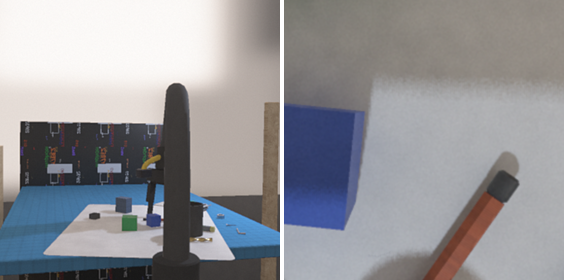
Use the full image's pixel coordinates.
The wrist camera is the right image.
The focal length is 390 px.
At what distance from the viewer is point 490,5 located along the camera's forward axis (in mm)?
125

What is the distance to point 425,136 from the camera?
0.128m

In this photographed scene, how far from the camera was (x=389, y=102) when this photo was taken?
0.126 metres

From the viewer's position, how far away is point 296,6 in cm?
12.1

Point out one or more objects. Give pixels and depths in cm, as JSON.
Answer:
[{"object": "cube", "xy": [294, 164], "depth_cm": 9.6}, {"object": "pencil", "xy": [442, 272], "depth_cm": 12.4}]

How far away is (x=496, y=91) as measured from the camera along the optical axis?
128mm
